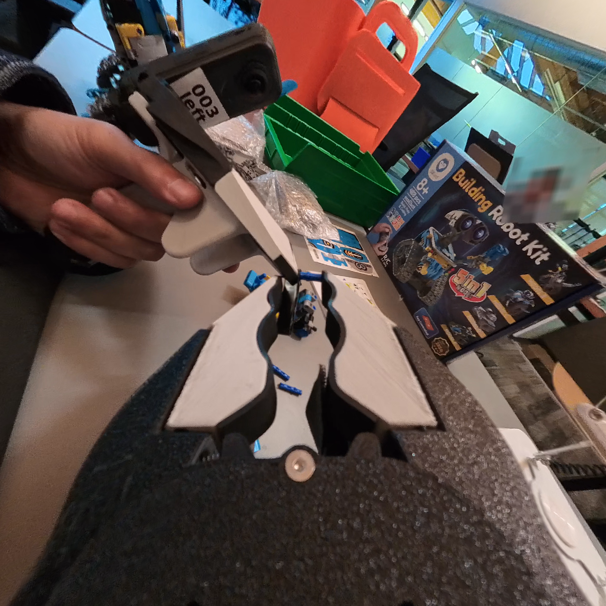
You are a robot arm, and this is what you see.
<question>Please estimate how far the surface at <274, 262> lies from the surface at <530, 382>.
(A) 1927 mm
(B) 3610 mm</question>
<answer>(B)</answer>
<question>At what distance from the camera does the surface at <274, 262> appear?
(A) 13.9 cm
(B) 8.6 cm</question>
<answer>(A)</answer>
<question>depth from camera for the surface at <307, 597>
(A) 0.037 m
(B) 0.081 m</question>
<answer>(A)</answer>
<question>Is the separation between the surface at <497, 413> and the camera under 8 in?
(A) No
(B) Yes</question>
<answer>(A)</answer>
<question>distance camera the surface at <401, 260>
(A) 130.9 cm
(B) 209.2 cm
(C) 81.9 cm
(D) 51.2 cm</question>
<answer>(D)</answer>
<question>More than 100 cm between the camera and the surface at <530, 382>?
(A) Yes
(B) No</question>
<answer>(A)</answer>
